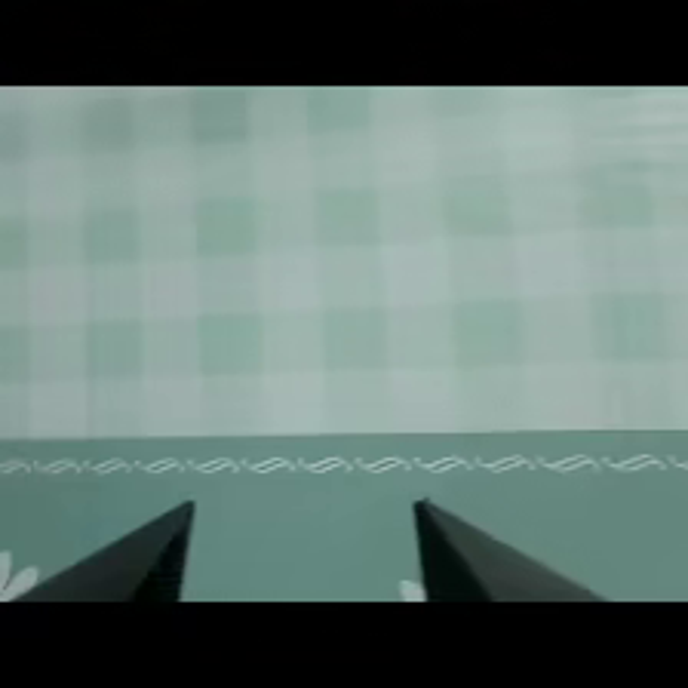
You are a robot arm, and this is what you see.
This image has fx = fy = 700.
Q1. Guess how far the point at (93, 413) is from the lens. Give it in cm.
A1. 47.1 centimetres

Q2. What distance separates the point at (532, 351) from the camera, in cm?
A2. 42.9 centimetres

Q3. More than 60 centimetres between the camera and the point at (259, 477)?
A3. No

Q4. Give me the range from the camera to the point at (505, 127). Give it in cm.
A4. 44.8 centimetres

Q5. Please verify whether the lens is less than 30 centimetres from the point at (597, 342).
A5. No

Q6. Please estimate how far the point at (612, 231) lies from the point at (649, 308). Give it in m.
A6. 0.052 metres

